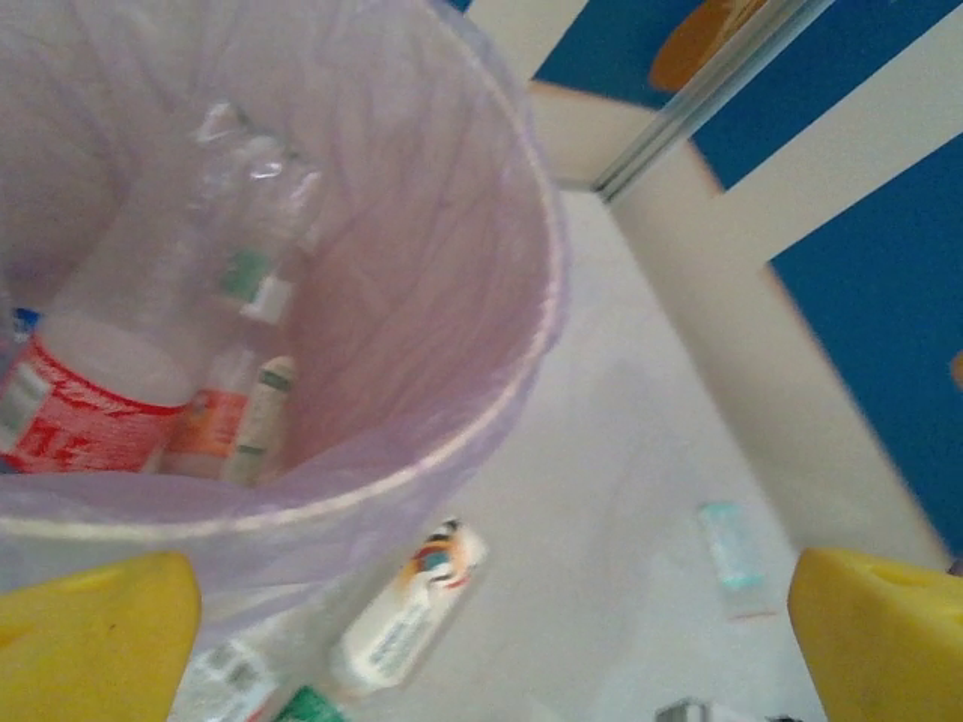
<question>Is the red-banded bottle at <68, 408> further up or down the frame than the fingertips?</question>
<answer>In the frame, the red-banded bottle at <68, 408> appears further up.</answer>
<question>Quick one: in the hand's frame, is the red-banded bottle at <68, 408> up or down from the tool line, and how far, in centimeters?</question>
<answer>It's 4.3 centimeters down in the gripper's frame.</answer>
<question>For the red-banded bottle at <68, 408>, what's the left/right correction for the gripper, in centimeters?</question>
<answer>I'd say 16.3 centimeters to the left.</answer>
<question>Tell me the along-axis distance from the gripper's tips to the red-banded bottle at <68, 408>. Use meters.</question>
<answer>0.126 meters in the pointing direction.</answer>
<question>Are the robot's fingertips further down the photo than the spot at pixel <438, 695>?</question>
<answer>No.</answer>
